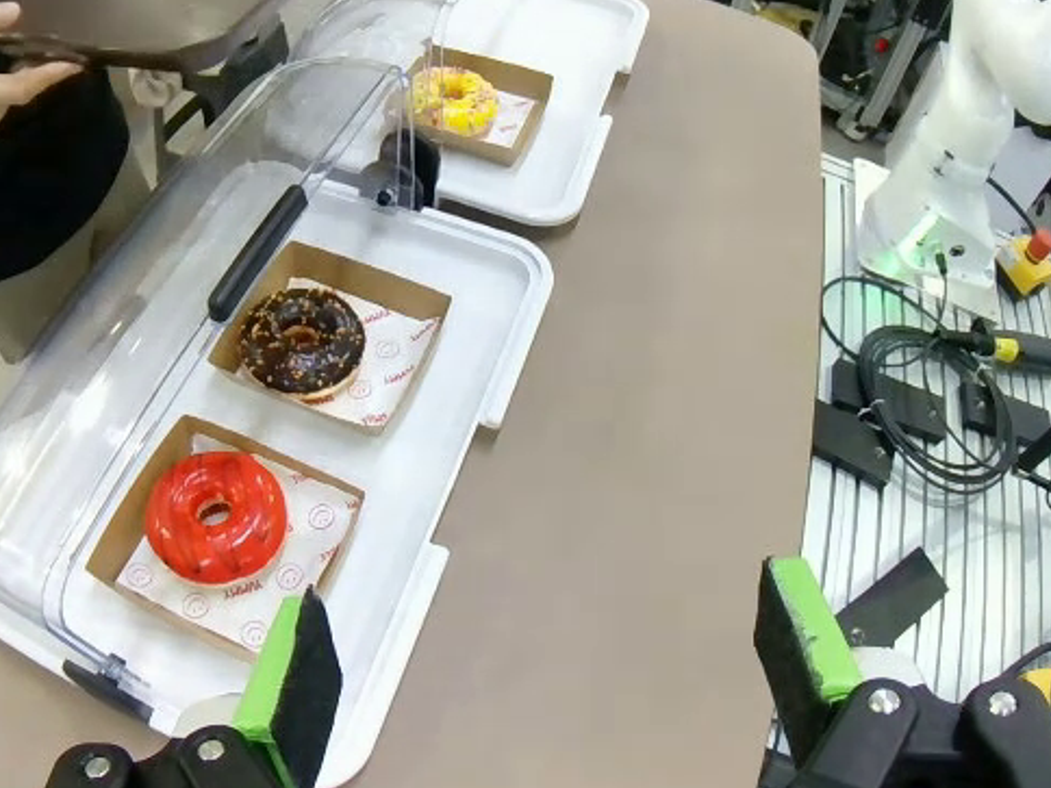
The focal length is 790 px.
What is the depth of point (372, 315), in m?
0.610
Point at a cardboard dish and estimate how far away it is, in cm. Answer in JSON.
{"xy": [515, 81], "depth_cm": 79.3}
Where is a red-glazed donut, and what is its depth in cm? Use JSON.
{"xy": [203, 487], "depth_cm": 48.6}
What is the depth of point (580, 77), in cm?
83.0
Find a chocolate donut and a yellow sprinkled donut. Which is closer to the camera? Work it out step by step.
Chocolate donut: at (305, 339), depth ≈ 57.0 cm
Yellow sprinkled donut: at (454, 100), depth ≈ 74.8 cm
Compare the depths: 57.0 < 74.8
Answer: chocolate donut
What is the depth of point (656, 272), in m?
0.687
